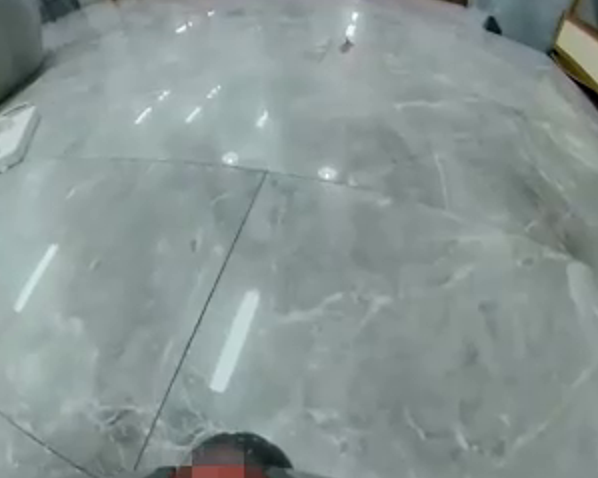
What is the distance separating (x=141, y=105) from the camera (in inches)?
23.06

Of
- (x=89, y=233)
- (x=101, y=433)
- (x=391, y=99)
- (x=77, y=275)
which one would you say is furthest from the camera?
(x=391, y=99)

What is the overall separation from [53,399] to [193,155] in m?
0.39

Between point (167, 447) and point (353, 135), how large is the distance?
1.617 feet

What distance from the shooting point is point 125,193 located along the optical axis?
40.7 centimetres

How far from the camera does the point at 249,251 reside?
34.3 cm

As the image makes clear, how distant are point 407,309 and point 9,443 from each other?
453 mm

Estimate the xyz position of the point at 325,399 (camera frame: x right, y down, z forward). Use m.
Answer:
(0.028, 0.138, 0.245)

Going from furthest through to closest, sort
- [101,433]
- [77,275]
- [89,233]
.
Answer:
[89,233] > [77,275] > [101,433]

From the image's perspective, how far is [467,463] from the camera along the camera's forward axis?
0.711ft

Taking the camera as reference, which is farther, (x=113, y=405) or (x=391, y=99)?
(x=391, y=99)

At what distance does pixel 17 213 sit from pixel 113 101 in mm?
357

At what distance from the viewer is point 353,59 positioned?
71.9 cm

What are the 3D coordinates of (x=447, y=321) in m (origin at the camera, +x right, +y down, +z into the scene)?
(0.155, 0.077, 0.304)

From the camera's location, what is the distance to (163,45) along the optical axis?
0.86 m

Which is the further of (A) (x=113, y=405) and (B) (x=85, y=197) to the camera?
(B) (x=85, y=197)

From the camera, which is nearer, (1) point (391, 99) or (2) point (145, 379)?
(2) point (145, 379)

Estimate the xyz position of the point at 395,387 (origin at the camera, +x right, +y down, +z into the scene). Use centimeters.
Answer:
(9.3, 12.9, 25.7)

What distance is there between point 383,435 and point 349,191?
0.954 feet

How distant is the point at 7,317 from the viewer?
0.27m

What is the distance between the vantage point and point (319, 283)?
321 millimetres

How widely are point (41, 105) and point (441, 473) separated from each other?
1.15 meters

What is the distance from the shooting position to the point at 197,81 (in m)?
0.64
